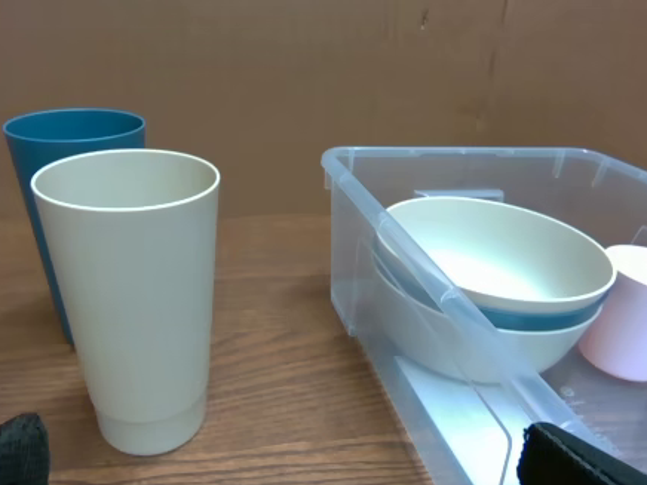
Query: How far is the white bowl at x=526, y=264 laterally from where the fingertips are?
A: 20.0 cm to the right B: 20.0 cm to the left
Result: A
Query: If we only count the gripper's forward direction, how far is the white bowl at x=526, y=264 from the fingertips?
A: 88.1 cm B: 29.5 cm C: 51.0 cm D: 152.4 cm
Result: B
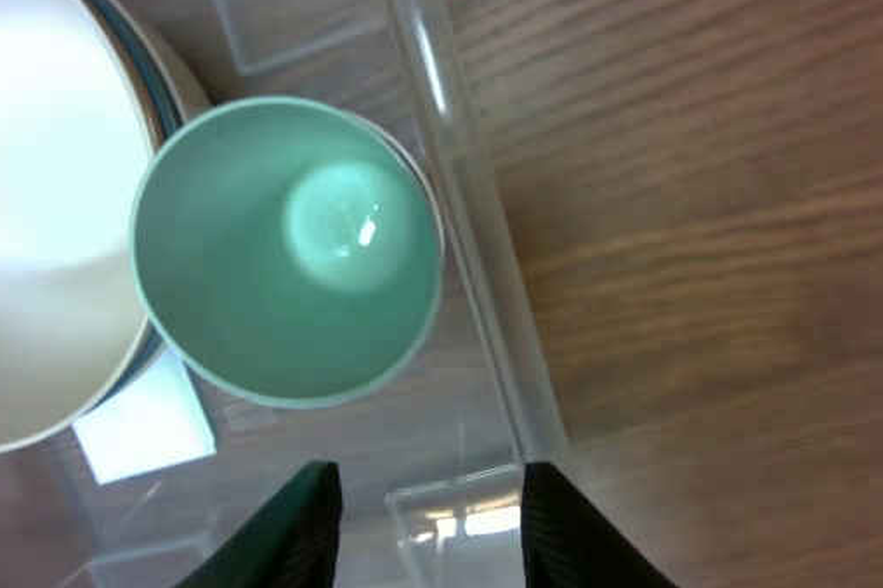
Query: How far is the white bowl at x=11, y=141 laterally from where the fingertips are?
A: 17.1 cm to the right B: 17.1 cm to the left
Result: B
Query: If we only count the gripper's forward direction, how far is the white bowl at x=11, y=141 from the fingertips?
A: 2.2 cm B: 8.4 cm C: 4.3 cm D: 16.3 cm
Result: D
